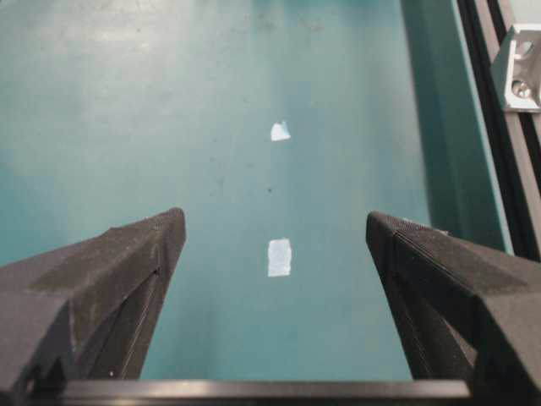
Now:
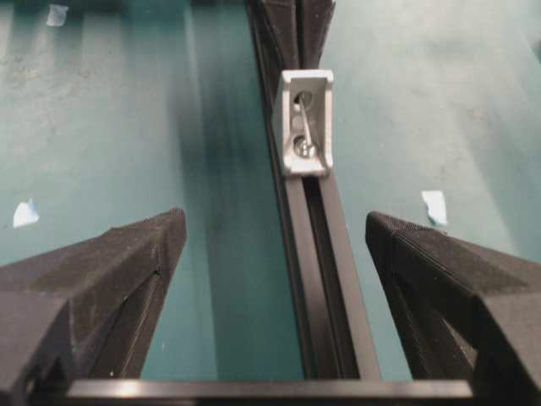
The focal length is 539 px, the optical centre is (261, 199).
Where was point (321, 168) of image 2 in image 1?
[537, 107]
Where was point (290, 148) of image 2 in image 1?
[509, 89]
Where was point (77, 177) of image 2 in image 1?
[316, 109]
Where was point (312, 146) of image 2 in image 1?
[527, 89]
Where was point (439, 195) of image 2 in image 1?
out of view
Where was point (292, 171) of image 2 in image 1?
[511, 107]
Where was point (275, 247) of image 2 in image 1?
[480, 175]
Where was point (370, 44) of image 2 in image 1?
out of view
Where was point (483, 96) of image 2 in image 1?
out of view
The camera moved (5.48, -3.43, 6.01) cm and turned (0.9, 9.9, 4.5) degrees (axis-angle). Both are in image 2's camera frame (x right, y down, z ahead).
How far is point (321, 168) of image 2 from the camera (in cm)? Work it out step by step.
Same point in image 1: (537, 107)
Lens distortion: small
With the camera's turn undone = (537, 107) rotated by (-0.9, -9.9, -4.5) degrees = (421, 105)
Disparity in x = 421 - 321 = 100 px
Pixels from centre = 421 - 261 = 160 px
Depth = (focal length × move right - pixels from centre × move ahead) / disparity = (539 × 5.48 - 160 × 6.01) / 100 = (2953.72 - 961.6) / 100 = 1992.12 / 100 = 19.9 cm
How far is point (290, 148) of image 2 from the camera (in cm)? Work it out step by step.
Same point in image 1: (509, 89)
Lens distortion: small
With the camera's turn undone = (509, 89) rotated by (-0.9, -9.9, -4.5) degrees = (395, 90)
Disparity in x = 395 - 290 = 105 px
Pixels from centre = 395 - 261 = 134 px
Depth = (focal length × move right - pixels from centre × move ahead) / disparity = (539 × 5.48 - 134 × 6.01) / 105 = (2953.72 - 805.34) / 105 = 2148.38 / 105 = 20.5 cm
